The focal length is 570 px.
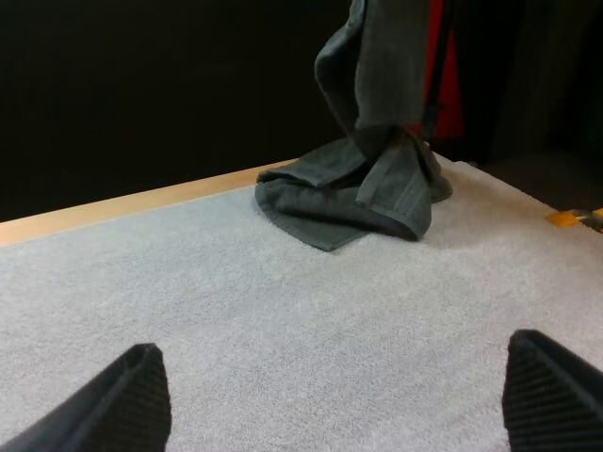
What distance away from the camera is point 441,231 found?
2.373ft

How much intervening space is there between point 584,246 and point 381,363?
0.345 m

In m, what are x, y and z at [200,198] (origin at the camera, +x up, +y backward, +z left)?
(0.051, -0.772, 0.153)

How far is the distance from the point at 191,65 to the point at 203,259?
45.1 centimetres

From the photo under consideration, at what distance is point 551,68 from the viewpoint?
1.172 metres

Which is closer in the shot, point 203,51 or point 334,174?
point 334,174

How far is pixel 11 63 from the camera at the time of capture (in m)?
0.846

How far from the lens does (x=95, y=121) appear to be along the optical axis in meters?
0.939

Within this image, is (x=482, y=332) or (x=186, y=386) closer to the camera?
(x=186, y=386)

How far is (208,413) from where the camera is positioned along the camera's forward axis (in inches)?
18.34

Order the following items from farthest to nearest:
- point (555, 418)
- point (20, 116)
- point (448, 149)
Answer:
point (448, 149) → point (20, 116) → point (555, 418)

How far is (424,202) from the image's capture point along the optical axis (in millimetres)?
699

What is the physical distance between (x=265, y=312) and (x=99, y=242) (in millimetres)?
231

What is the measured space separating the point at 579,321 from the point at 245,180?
0.471 metres

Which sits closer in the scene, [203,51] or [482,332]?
[482,332]

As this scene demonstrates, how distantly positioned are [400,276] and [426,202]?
0.380 feet

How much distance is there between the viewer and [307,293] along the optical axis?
60.5cm

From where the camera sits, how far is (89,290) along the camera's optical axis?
0.594 metres

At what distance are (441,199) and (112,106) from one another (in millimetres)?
548

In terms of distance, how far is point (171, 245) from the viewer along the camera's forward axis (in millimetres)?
670

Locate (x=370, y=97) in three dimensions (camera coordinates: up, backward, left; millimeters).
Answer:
(155, -640, -63)

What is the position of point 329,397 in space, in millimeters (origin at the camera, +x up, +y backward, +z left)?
(-136, -484, -13)

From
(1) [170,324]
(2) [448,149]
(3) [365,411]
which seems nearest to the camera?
(3) [365,411]
